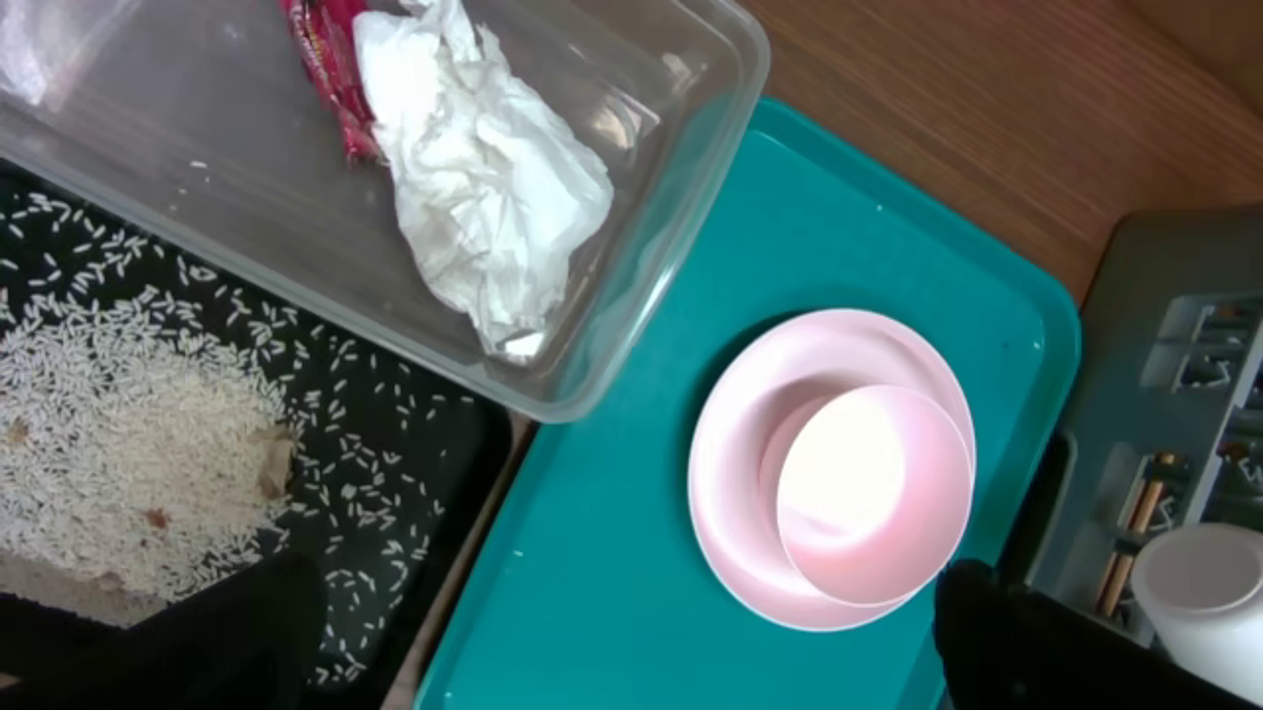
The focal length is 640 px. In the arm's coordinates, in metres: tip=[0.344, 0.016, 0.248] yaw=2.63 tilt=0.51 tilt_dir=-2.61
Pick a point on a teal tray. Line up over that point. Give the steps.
Teal tray: at (598, 622)
Where the gripper would land: (503, 410)
Offset right in the image ≈ 0.053 m
Offset up in the image ≈ -0.121 m
Image right, in the arm's axes = (cos(yaw), sin(yaw)) = (cos(2.63), sin(2.63)) = (-0.872, 0.490)
Image up, in the arm's axes = (-sin(yaw), cos(yaw)) = (-0.490, -0.872)
Move = offset right · image right + offset up · image up = 0.053 · (-0.872, 0.490) + (-0.121) · (-0.490, -0.872) = (0.013, 0.131) m
New position = tip + move = (0.344, 0.016) + (0.013, 0.131) = (0.357, 0.147) m
Distance to move = √(0.013² + 0.131²) = 0.132 m
Lined up to begin with (within 0.02 m)? 0.132 ≥ 0.02, so no
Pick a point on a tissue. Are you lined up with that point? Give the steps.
Tissue: at (502, 184)
Where the gripper would land: (503, 410)
Offset right in the image ≈ -0.004 m
Offset up in the image ≈ 0.110 m
Image right, in the arm's axes = (cos(yaw), sin(yaw)) = (cos(2.63), sin(2.63)) = (-0.872, 0.490)
Image up, in the arm's axes = (-sin(yaw), cos(yaw)) = (-0.490, -0.872)
Move = offset right · image right + offset up · image up = -0.004 · (-0.872, 0.490) + 0.110 · (-0.490, -0.872) = (-0.050, -0.098) m
New position = tip + move = (0.344, 0.016) + (-0.050, -0.098) = (0.294, -0.082) m
Distance to move = √((-0.050)² + (-0.098)²) = 0.110 m
Lined up (within 0.02 m)? 0.110 ≥ 0.02, so no
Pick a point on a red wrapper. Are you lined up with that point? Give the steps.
Red wrapper: at (340, 87)
Where the gripper would land: (503, 410)
Offset right in the image ≈ -0.073 m
Offset up in the image ≈ 0.147 m
Image right, in the arm's axes = (cos(yaw), sin(yaw)) = (cos(2.63), sin(2.63)) = (-0.872, 0.490)
Image up, in the arm's axes = (-sin(yaw), cos(yaw)) = (-0.490, -0.872)
Move = offset right · image right + offset up · image up = -0.073 · (-0.872, 0.490) + 0.147 · (-0.490, -0.872) = (-0.008, -0.164) m
New position = tip + move = (0.344, 0.016) + (-0.008, -0.164) = (0.336, -0.148) m
Distance to move = √((-0.008)² + (-0.164)²) = 0.164 m
Lined up (within 0.02 m)? 0.164 ≥ 0.02, so no
